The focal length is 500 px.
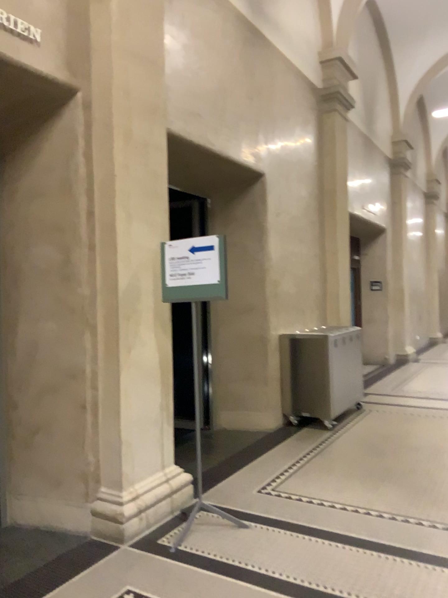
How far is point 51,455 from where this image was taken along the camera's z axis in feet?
10.3

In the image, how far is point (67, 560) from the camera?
2.72 metres

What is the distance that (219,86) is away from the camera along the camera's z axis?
449cm

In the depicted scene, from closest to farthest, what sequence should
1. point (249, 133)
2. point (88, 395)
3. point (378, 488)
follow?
point (88, 395) → point (378, 488) → point (249, 133)

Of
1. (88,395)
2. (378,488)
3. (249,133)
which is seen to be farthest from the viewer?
(249,133)

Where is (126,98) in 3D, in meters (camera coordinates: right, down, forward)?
(-0.63, -1.26, 3.15)

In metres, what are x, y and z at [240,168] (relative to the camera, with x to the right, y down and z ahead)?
(0.15, -1.25, 4.82)

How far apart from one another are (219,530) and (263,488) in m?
0.73

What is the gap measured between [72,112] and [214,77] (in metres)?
1.78

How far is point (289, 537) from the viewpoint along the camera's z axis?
2.92 metres

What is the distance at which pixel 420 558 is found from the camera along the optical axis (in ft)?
8.71

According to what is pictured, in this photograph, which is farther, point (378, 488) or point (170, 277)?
point (378, 488)

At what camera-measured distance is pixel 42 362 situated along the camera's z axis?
313 centimetres

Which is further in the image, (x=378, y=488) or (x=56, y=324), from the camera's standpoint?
(x=378, y=488)

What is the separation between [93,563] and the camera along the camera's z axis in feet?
8.81

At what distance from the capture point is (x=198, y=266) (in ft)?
10.1

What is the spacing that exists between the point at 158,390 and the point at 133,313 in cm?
58

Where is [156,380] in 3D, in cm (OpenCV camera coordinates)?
(-46, 56, 334)

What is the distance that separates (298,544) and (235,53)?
4.25 meters

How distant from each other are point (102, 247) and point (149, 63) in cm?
129

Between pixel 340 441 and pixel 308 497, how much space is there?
1.41m

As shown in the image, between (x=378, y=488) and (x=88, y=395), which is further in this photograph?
(x=378, y=488)

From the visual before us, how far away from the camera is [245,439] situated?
4992 mm
